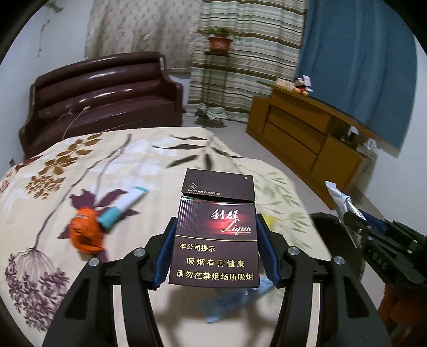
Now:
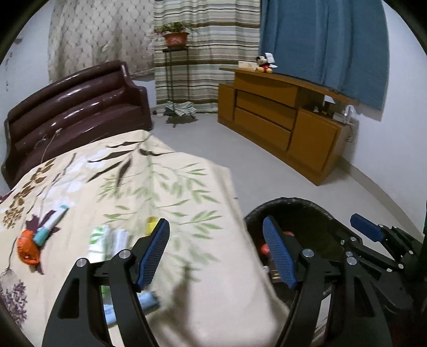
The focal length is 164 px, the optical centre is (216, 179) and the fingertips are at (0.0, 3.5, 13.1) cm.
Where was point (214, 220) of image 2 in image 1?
[303, 219]
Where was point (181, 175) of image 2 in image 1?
[268, 181]
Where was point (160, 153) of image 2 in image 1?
[235, 156]
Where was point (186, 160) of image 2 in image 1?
[266, 168]
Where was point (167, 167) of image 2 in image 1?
[253, 171]
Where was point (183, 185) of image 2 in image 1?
[273, 189]
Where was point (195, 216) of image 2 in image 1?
[290, 214]
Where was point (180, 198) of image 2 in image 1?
[274, 199]
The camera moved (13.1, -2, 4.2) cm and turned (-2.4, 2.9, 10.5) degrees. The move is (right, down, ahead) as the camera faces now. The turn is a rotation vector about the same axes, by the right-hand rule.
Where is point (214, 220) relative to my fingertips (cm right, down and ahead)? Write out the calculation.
Match in image 1: (303, 219)
Lens distortion: too large to triangulate
Depth ≈ 18.5 cm
Right of the camera = (x − centre x) × depth ÷ focal length = (214 − 216) × 18.5 ÷ 164 = -0.2 cm
Down from the camera = (y − centre y) × depth ÷ focal length = (220 − 179) × 18.5 ÷ 164 = 4.6 cm
From the fingertips = (right, down, depth) − fingertips = (-0.2, 4.6, 18.5) − (0.0, 3.5, 13.1) = (-0.2, 1.1, 5.4) cm
If I closed now, would that point be between the fingertips? no
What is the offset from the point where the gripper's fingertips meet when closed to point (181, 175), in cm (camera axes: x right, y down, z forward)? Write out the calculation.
Match in image 1: (268, 181)
Lens distortion: small
With the camera's turn undone = (268, 181) rotated by (2.4, -2.9, -10.5) degrees = (258, 166)
Parallax in x = 258 − 181 = 77 px
Pixels from centre = 258 − 216 = 42 px
Depth = (focal length × move right − pixels from centre × move ahead) ÷ parallax = (164 × 13.1 − 42 × 4.2) ÷ 77 = (2148.4 − 176.4) ÷ 77 = 1972 ÷ 77 = 25.6 cm
Right of the camera = (x − centre x) × depth ÷ focal length = (181 − 216) × 25.6 ÷ 164 = -5.5 cm
Down from the camera = (y − centre y) × depth ÷ focal length = (175 − 179) × 25.6 ÷ 164 = -0.6 cm
From the fingertips = (right, down, depth) − fingertips = (-5.5, -0.6, 25.6) − (0.0, 3.5, 13.1) = (-5.5, -4.1, 12.5) cm
If I closed now, would that point be between the fingertips? no
